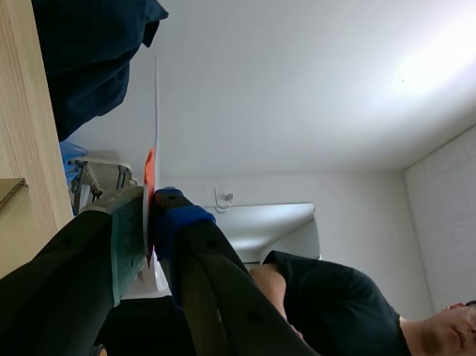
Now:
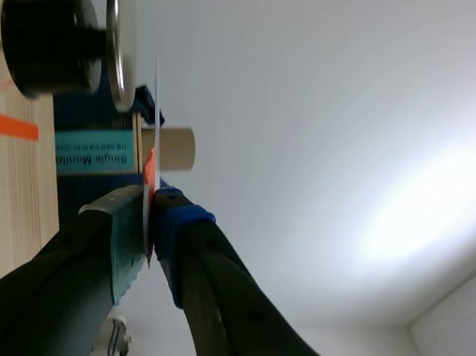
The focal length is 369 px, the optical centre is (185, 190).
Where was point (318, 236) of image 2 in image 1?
[328, 80]
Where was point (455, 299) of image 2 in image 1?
[455, 146]
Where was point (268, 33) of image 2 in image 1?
out of view
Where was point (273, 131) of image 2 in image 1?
out of view
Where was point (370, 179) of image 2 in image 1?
[398, 12]
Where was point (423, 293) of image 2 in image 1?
[425, 141]
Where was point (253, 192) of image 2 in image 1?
[262, 29]
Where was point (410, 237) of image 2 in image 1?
[427, 82]
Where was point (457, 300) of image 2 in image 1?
[457, 147]
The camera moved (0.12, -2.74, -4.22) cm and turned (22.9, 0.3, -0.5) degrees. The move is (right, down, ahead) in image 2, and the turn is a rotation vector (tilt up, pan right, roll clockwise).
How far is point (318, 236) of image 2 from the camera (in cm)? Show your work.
Match in image 1: (328, 80)
Lens distortion: small
With the camera's turn undone = (328, 80) rotated by (-22.9, -0.3, 0.5) degrees = (321, 232)
Parallax in y = 232 - 236 = -4 px, too small to triangulate
Depth by eye ≈ 159.6 cm
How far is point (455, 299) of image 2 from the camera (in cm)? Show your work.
Match in image 1: (455, 146)
Lens distortion: too large to triangulate
Depth by eye ≈ 195.7 cm
